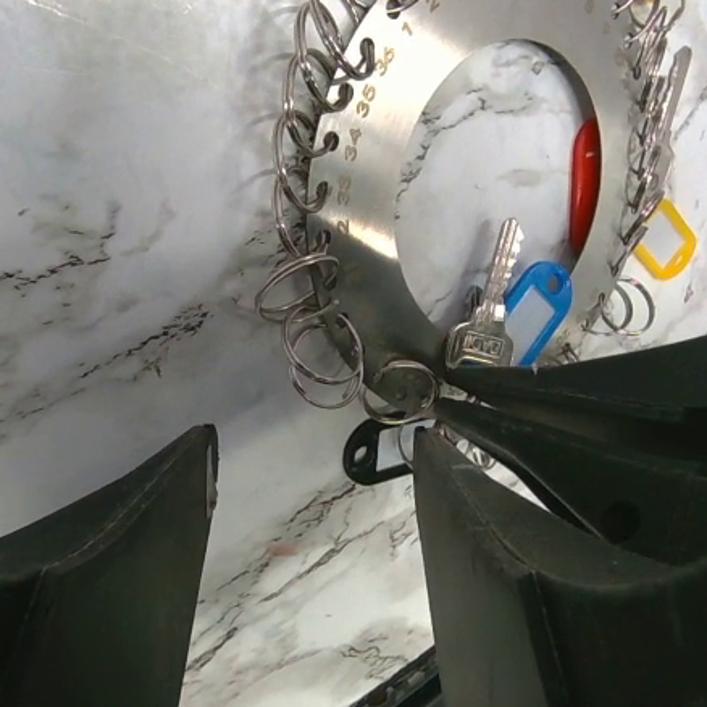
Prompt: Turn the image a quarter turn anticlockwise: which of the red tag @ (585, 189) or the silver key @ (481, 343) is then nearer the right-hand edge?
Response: the silver key

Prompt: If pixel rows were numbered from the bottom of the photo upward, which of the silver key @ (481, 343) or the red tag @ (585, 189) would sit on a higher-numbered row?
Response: the red tag

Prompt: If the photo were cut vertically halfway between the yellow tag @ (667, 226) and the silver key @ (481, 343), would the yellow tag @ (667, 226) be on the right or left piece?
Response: right

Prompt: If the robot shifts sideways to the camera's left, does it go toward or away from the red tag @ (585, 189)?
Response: away from

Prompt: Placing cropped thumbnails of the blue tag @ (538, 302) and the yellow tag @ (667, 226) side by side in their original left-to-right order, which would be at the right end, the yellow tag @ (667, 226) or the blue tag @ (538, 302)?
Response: the yellow tag

